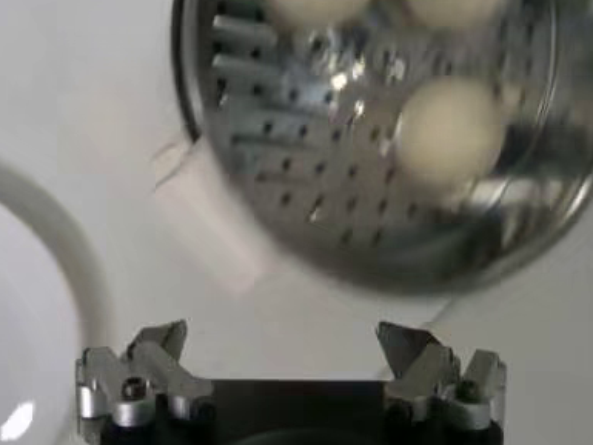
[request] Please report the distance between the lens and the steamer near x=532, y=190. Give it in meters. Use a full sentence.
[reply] The distance from the camera to the steamer near x=532, y=190 is 0.362 m.
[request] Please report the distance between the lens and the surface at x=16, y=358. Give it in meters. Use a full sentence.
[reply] The distance from the camera to the surface at x=16, y=358 is 0.440 m.
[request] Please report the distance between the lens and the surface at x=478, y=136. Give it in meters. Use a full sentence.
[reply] The distance from the camera to the surface at x=478, y=136 is 0.334 m.
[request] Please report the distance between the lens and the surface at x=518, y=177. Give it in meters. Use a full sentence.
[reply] The distance from the camera to the surface at x=518, y=177 is 0.376 m.
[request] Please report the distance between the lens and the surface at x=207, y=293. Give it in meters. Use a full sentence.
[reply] The distance from the camera to the surface at x=207, y=293 is 0.496 m.
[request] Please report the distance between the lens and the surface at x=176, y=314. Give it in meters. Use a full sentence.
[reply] The distance from the camera to the surface at x=176, y=314 is 0.490 m.
